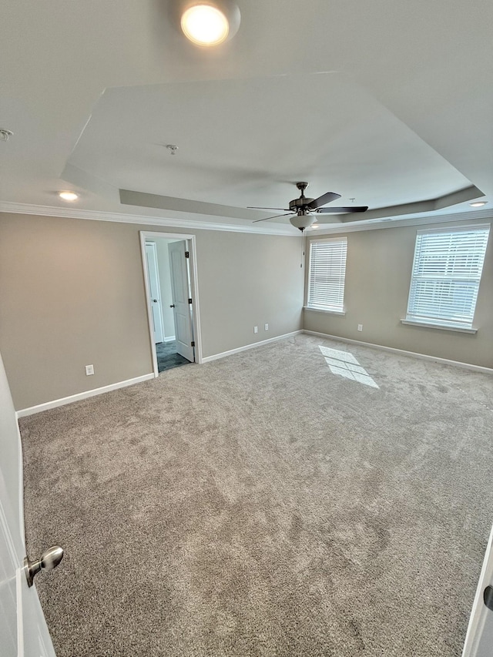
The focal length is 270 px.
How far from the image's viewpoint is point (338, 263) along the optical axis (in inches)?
218

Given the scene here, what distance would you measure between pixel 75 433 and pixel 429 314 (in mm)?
5248

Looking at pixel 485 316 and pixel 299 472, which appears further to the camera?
pixel 485 316

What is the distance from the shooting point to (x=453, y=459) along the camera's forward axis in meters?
2.31

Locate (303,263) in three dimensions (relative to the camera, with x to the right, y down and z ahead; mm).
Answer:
(1295, -1461, 6055)

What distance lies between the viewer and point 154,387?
3730 mm

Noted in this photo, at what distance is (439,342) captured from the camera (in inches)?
173

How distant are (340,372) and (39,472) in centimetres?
371

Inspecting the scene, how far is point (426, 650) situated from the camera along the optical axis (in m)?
1.18

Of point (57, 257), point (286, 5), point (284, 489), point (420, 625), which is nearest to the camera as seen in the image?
point (286, 5)

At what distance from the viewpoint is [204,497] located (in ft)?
6.40

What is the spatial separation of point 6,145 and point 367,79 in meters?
1.75

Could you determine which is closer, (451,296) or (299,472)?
(299,472)

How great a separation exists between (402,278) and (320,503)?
4093 millimetres

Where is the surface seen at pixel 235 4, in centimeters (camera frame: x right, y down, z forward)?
(-3, -88, 73)

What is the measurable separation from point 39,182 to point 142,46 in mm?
1789

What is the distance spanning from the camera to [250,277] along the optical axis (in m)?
5.03

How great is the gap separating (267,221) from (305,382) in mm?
2819

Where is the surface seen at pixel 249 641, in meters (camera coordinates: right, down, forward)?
(0.02, 1.41, 1.21)

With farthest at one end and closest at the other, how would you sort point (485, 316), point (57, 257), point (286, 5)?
point (485, 316) → point (57, 257) → point (286, 5)

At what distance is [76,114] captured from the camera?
1.16 metres

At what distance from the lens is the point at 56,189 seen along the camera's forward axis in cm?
227

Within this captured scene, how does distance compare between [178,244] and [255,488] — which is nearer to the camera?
[255,488]
